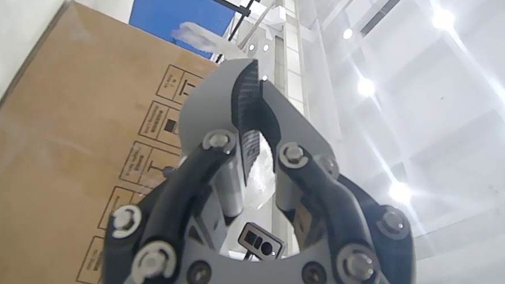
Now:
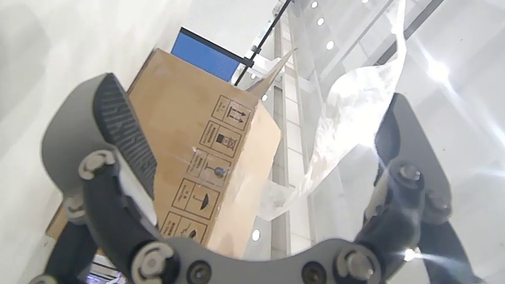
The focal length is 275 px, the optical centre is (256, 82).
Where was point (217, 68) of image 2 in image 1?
[213, 18]
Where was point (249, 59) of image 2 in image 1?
[246, 8]
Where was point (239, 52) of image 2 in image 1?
[234, 0]
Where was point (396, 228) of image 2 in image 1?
on the gripper
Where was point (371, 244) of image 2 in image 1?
on the gripper
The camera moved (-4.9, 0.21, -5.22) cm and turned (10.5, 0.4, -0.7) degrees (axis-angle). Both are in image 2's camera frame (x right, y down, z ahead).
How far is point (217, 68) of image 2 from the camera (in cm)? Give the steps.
Same point in image 1: (213, 18)
Lens distortion: small
With the camera's turn undone = (213, 18) rotated by (-10.5, -0.4, 0.7) degrees = (213, 69)
Disparity in x = 213 - 217 = -4 px, too small to triangulate
Depth ≈ 279.0 cm
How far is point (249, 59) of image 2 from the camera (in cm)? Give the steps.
Same point in image 1: (246, 8)
Lens distortion: small
With the camera's turn undone = (246, 8) rotated by (-10.5, -0.4, 0.7) degrees = (245, 60)
Disparity in x = 245 - 249 = -4 px, too small to triangulate
Depth ≈ 270.8 cm
